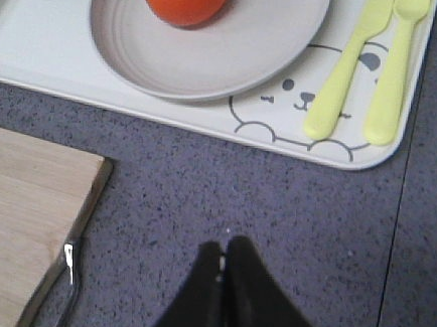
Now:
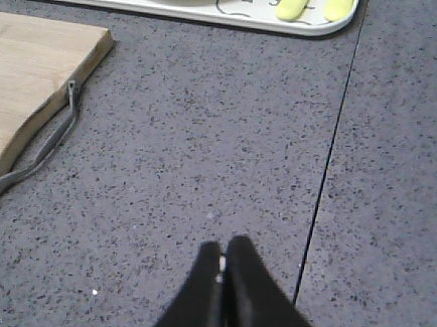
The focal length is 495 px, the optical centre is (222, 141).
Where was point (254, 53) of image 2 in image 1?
[277, 190]
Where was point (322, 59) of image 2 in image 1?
[361, 206]
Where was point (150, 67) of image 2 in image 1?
[157, 208]
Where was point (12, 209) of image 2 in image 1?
out of view
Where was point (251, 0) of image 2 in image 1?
[271, 98]
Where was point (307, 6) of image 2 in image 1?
[342, 113]
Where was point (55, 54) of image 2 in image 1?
[47, 201]
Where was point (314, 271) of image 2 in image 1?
out of view
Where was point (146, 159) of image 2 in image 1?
out of view
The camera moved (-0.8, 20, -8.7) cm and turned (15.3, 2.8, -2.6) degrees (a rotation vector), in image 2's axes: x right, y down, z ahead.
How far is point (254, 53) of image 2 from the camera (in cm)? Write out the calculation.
Match in image 1: (277, 190)
Lens distortion: small
Without the rotation = (277, 190) rotated by (-15.3, -2.8, 2.6) degrees = (250, 332)
Shift in y = 332 - 53 = 279 px
Pixels from centre = 332 - 141 = 191 px
Depth = (focal length · move down - pixels from centre · move ahead) / shift = (495 · 20 - 191 · (-8.7)) / 279 = (9900 - (-1661.7)) / 279 = 11561.7 / 279 = 41.4 cm
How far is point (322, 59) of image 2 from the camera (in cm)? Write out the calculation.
Match in image 1: (361, 206)
Lens distortion: small
Without the rotation = (361, 206) rotated by (-15.3, -2.8, 2.6) degrees = (338, 353)
Shift in y = 353 - 59 = 294 px
Pixels from centre = 353 - 141 = 212 px
Depth = (focal length · move down - pixels from centre · move ahead) / shift = (495 · 20 - 212 · (-8.7)) / 294 = (9900 - (-1844.4)) / 294 = 11744.4 / 294 = 39.9 cm
